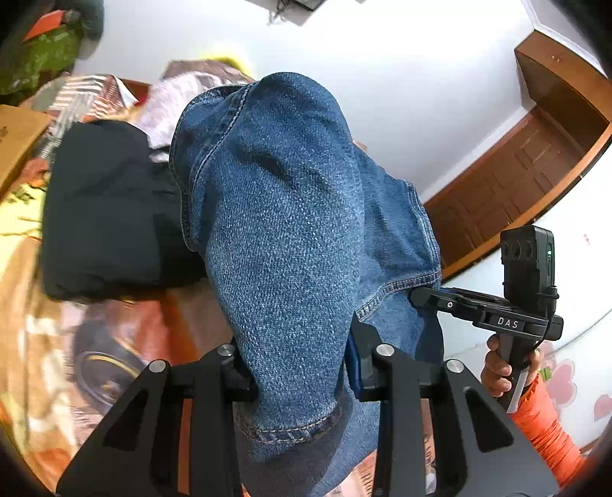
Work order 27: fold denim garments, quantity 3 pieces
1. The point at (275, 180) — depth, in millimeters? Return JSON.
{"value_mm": 83}
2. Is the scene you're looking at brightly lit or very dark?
Brightly lit.
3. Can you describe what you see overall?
A piece of blue denim is bunched up between black gripper jaws, above a bed or surface covered in colourful patterned fabric with a folded black cloth on it. To the right, a hand below an orange sleeve holds another black device, with a brown wooden door and pale walls behind.
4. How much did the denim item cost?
Can't tell from the photo.
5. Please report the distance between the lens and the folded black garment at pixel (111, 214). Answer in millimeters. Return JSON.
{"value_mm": 195}
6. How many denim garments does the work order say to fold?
The work order says to fold 3 pieces.
